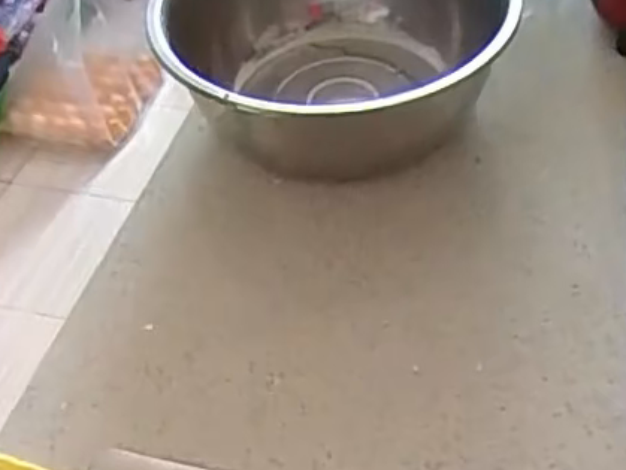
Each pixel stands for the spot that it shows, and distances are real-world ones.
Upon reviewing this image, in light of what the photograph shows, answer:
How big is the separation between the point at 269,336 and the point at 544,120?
30.2 cm

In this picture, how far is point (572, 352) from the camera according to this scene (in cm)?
51.1

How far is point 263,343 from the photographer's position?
0.541 m

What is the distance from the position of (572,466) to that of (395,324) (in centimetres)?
13.5

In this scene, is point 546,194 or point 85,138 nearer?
point 546,194

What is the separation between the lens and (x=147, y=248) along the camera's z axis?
604mm

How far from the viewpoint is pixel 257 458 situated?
491 millimetres

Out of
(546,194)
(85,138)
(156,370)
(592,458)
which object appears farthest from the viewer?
(85,138)

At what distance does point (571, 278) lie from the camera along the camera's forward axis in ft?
1.799

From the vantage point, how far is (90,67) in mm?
1863

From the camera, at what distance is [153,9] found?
22.92 inches

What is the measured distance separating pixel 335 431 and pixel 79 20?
149.1cm

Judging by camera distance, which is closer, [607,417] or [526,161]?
[607,417]

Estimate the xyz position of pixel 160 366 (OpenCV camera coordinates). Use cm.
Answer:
(-9.5, 8.2, 54.0)

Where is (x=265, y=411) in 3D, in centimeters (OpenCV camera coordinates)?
(-2.8, 10.4, 51.0)

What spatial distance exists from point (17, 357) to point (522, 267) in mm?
1242

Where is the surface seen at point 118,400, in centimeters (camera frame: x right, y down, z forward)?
(-11.7, 10.0, 52.5)

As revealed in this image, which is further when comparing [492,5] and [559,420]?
[492,5]

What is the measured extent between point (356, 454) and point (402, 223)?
0.173 meters

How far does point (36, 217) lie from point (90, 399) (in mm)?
1353

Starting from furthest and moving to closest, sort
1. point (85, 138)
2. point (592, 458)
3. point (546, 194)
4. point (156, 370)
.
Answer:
point (85, 138)
point (546, 194)
point (156, 370)
point (592, 458)

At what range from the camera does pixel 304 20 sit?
2.318 feet

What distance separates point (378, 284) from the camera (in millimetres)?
561
